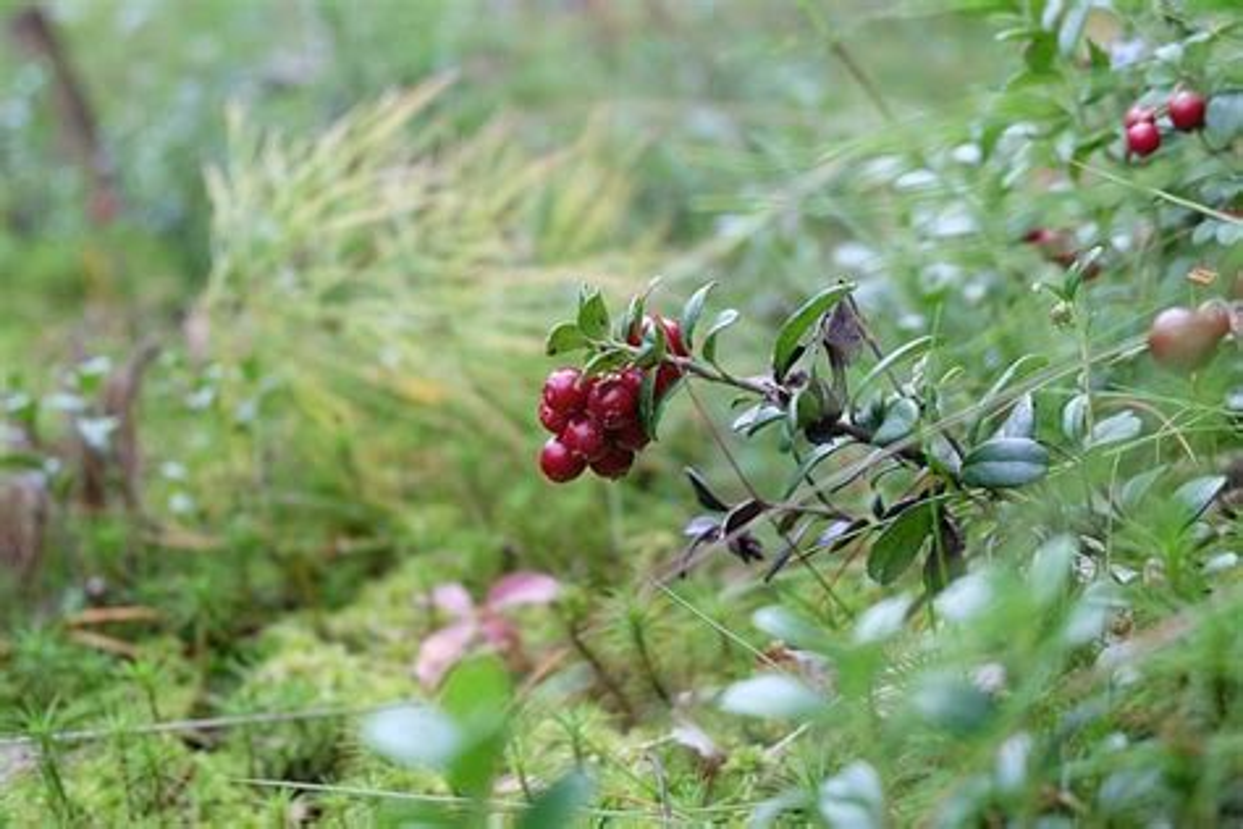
- Can I get the width of the green leaf near (478,722)?
- 0.8 centimetres
- Estimate the real-world distance between the red berry cluster near (599,415) and the green leaf near (478,722).
(a) 13.9 centimetres
(b) 7.7 centimetres
- b
- Whats the length of the green leaf near (478,722)
- 1.8 centimetres
- What is the real-world size of the small oval leaf near (803,326) at its longest?
- 1.8 centimetres
